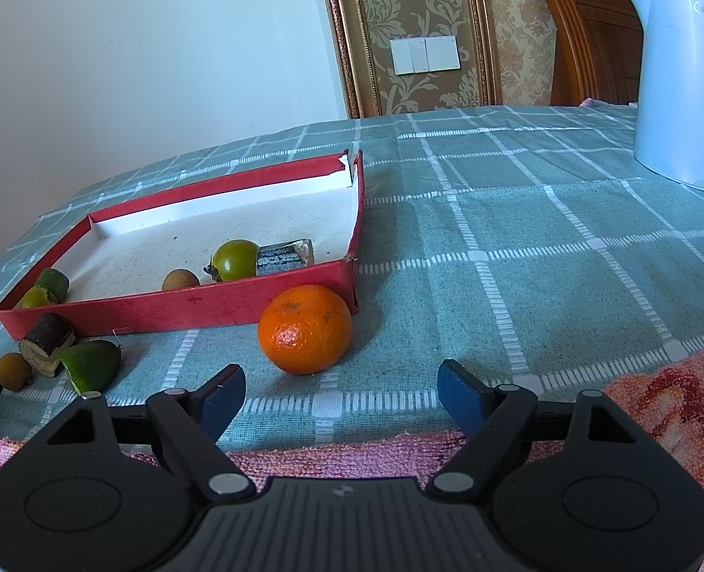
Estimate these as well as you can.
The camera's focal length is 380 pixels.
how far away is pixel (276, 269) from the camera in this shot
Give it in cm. 20.7 cm.
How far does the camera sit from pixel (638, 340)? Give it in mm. 156 mm.
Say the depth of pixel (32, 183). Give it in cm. 76.6 cm.
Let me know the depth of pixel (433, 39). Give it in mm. 775 mm.
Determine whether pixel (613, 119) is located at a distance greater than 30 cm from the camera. Yes.
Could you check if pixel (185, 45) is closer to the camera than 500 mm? No.
